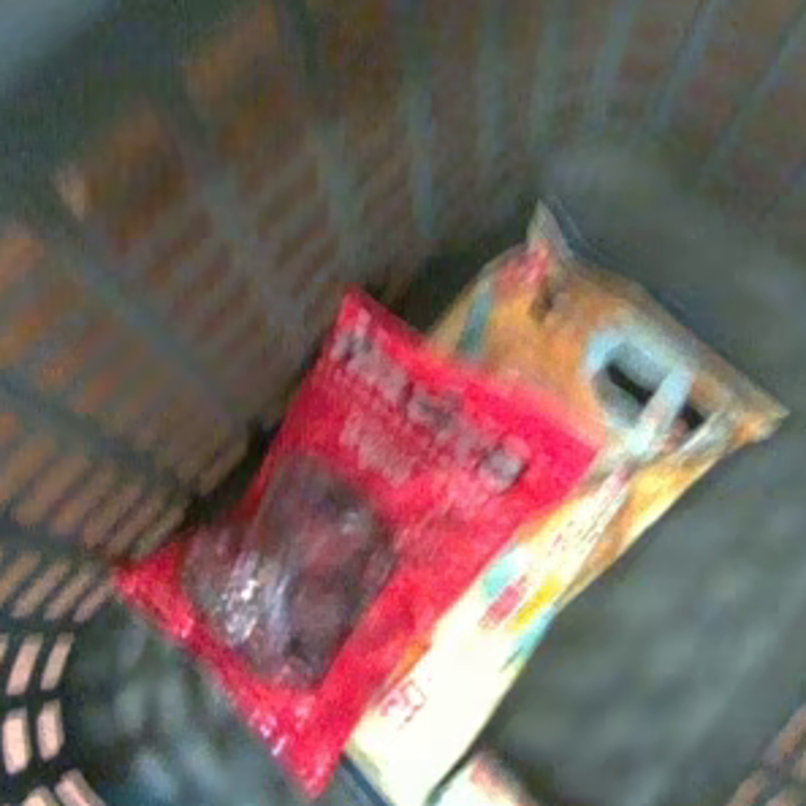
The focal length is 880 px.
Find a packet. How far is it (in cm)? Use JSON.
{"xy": [421, 457], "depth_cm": 32.2}
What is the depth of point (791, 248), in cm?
37.9
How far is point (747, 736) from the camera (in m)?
0.346
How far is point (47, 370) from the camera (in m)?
0.213
